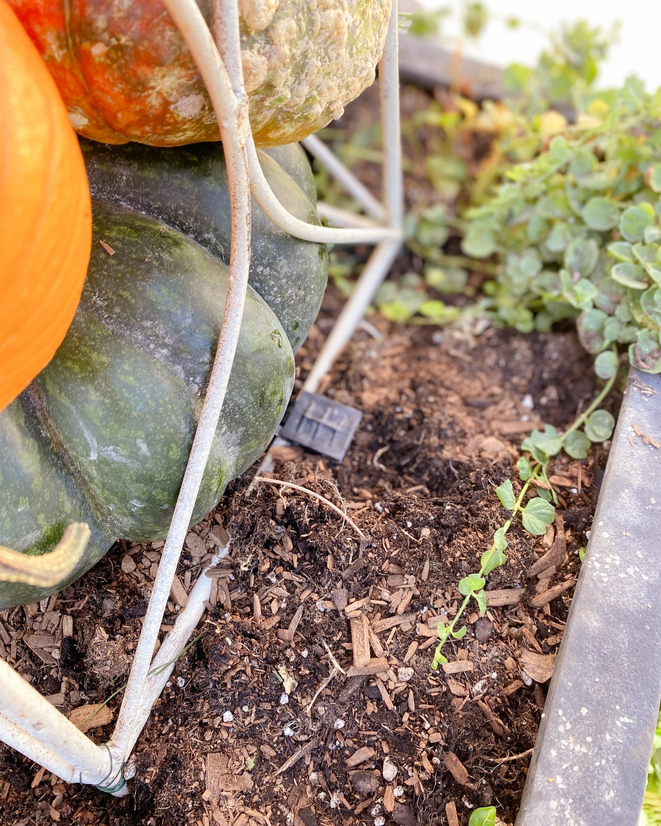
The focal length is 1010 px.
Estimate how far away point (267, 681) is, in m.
0.505
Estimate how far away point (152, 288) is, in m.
0.466
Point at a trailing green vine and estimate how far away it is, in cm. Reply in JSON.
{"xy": [535, 506], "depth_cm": 53.0}
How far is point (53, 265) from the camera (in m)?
0.411
